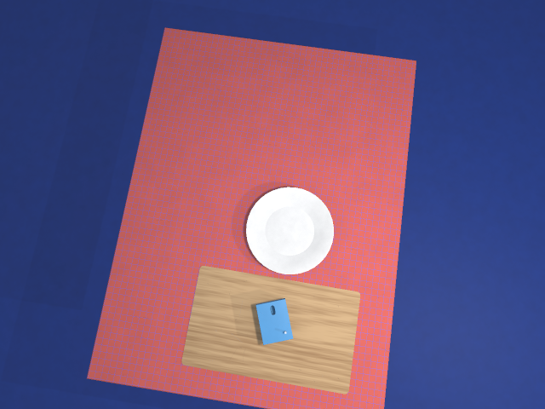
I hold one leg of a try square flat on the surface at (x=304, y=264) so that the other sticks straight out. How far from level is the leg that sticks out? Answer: 66 degrees
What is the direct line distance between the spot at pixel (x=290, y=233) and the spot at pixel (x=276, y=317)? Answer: 20.9cm
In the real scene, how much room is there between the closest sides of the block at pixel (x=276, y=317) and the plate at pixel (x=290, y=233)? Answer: 5.8cm
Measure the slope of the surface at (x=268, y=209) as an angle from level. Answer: 21 degrees
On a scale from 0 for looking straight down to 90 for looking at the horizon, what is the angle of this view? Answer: 10 degrees
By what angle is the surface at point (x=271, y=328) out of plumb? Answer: 90 degrees
